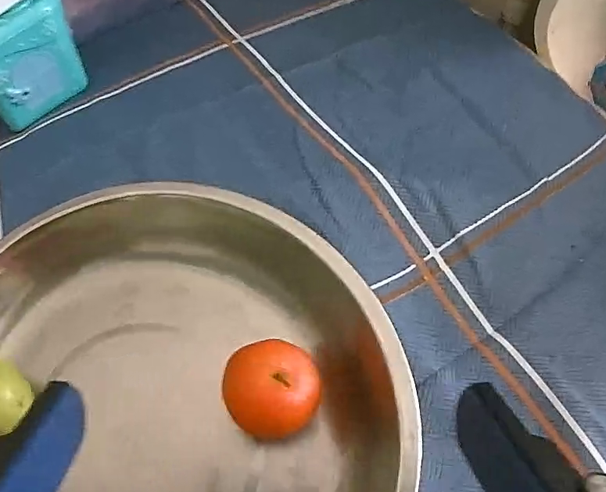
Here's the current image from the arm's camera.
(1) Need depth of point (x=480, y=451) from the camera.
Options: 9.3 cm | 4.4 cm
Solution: 9.3 cm
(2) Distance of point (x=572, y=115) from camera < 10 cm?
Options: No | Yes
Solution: No
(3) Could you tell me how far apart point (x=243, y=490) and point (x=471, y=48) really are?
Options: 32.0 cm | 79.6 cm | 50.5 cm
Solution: 32.0 cm
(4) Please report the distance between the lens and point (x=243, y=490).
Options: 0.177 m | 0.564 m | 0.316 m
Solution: 0.177 m
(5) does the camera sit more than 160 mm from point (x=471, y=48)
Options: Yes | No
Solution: Yes
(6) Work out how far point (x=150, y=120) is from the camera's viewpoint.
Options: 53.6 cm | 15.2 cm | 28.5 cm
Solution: 28.5 cm
